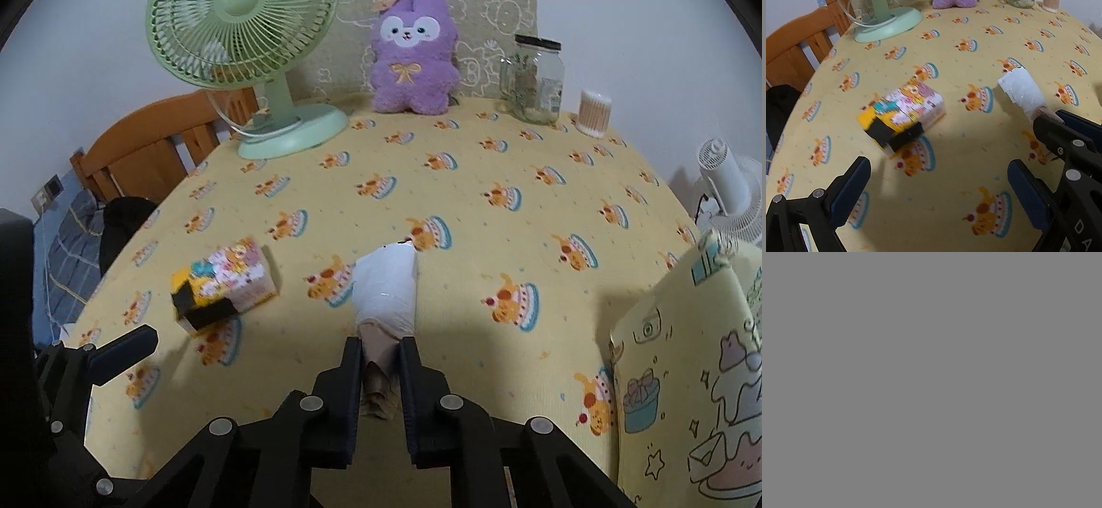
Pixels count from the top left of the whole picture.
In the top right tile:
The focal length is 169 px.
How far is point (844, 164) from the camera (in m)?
0.147
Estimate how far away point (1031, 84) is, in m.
0.134
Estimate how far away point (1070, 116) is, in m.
0.095
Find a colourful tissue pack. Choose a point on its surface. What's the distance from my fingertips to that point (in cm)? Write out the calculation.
Where the fingertips would meet: at (937, 154), depth ≈ 13.1 cm
Colourful tissue pack: at (906, 111), depth ≈ 14.9 cm
Forward = object depth - fingertip depth = 14.9 - 13.1 = 1.8 cm
Right of the fingertips ≈ -2.8 cm
Down from the fingertips ≈ -3.4 cm
Total distance = sqrt(forward^2 + right^2 + down^2) = sqrt(1.8^2 + (-2.8)^2 + (-3.4)^2) = 4.8 cm
